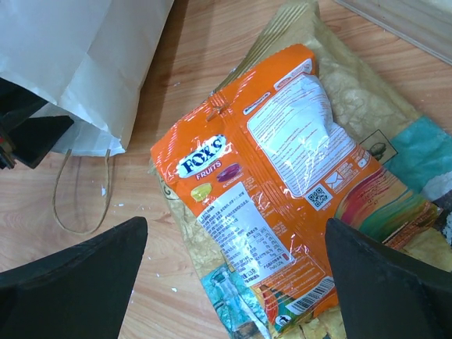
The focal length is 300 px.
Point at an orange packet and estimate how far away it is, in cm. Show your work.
Pixel: (261, 163)
Edge pixels: (218, 244), (350, 138)
Size in pixels = sqrt((350 - 218)**2 + (244 - 138)**2) = 169 px
Real size ~ 10.8 cm
Depth = focal length * real size / size in pixels = 300 * 10.8 / 169 = 19.2 cm
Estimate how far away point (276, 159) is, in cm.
18.3
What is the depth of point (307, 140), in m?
0.171
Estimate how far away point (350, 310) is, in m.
0.114
